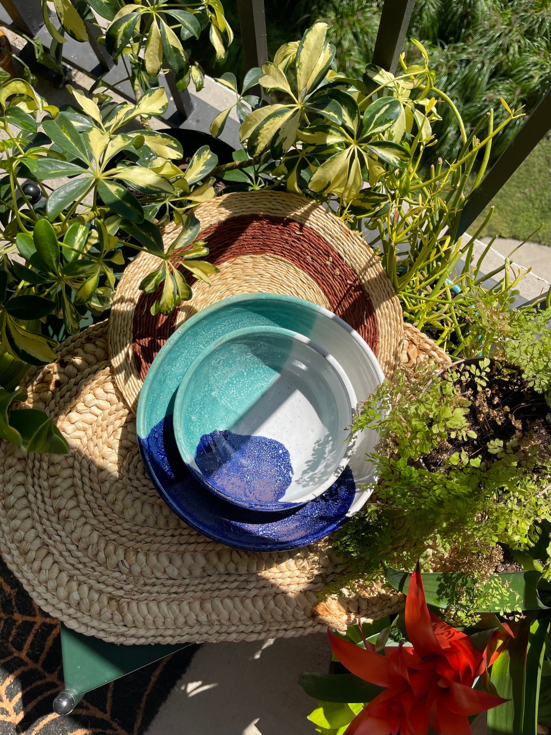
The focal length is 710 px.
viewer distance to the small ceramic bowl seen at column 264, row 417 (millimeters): 771
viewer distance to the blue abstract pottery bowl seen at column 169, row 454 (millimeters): 733
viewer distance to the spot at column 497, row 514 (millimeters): 637
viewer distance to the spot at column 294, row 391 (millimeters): 778
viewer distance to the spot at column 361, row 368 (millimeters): 759
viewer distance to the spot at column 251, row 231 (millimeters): 798
